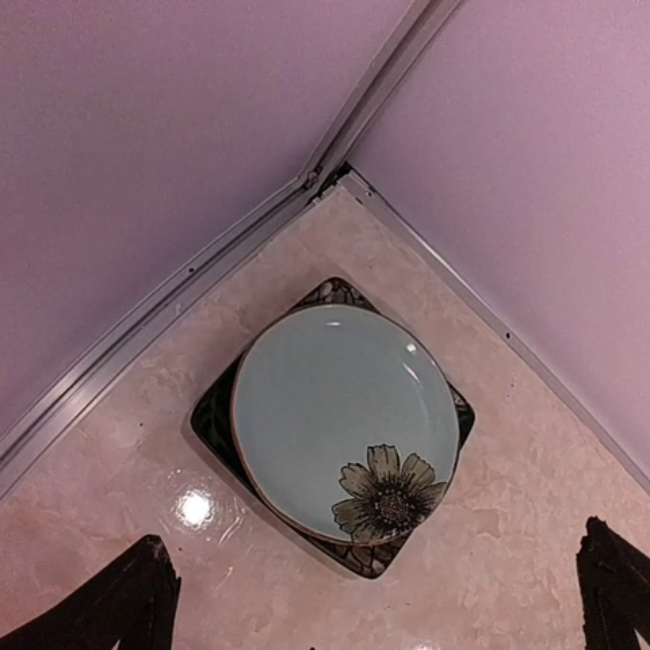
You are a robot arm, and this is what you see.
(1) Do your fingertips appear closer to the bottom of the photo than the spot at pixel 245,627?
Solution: no
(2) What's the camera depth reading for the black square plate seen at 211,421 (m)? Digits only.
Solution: 0.324
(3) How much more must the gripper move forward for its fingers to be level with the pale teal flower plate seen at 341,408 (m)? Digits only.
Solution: 0.252
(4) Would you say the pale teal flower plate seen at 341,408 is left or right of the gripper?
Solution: left
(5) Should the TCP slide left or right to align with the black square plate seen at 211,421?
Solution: left
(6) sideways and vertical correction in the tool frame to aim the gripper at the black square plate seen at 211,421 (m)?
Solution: 0.111 left / 0.116 down
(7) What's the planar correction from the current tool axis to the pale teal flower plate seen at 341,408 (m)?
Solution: 0.021 left / 0.141 down
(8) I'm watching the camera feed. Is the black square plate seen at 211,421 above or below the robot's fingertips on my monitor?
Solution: above
